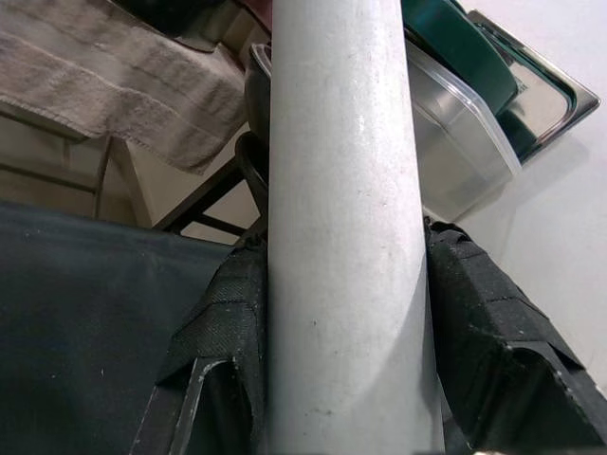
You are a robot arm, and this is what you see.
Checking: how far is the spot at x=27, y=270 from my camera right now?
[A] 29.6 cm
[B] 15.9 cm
B
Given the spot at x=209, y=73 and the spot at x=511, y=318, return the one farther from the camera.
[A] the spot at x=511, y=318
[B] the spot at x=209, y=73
B
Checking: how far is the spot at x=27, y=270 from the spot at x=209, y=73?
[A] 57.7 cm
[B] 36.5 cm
A
